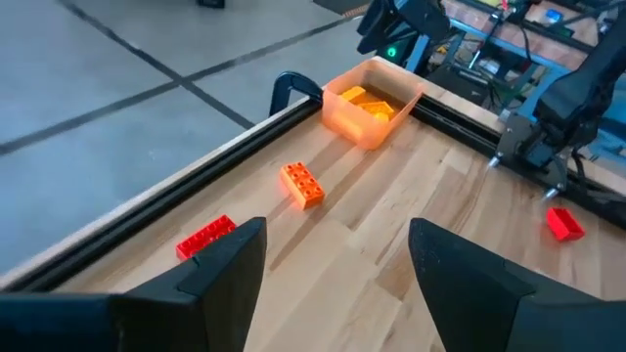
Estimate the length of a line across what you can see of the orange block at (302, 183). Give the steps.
Actual size ≈ 3.5 cm
Edges: (290, 192), (312, 177)
Apparent size = sqrt((312 - 290)^2 + (192 - 177)^2) = 27 px
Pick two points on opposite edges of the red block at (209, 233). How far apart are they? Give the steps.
Actual size ≈ 6.4 cm
Edges: (177, 254), (231, 220)
Apparent size = sqrt((231 - 177)^2 + (254 - 220)^2) = 64 px
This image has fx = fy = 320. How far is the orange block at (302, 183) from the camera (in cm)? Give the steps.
Distance = focal length * actual size / apparent size = 320 * 3.5 / 27 = 41.5 cm
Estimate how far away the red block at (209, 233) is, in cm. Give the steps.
Distance = focal length * actual size / apparent size = 320 * 6.4 / 64 = 32.0 cm
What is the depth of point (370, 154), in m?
0.519
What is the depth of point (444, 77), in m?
2.118
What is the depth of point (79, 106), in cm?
168.1
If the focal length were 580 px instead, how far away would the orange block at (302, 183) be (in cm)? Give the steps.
Distance = focal length * actual size / apparent size = 580 * 3.5 / 27 = 75.2 cm
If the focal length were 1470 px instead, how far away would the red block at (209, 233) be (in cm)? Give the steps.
Distance = focal length * actual size / apparent size = 1470 * 6.4 / 64 = 147.0 cm
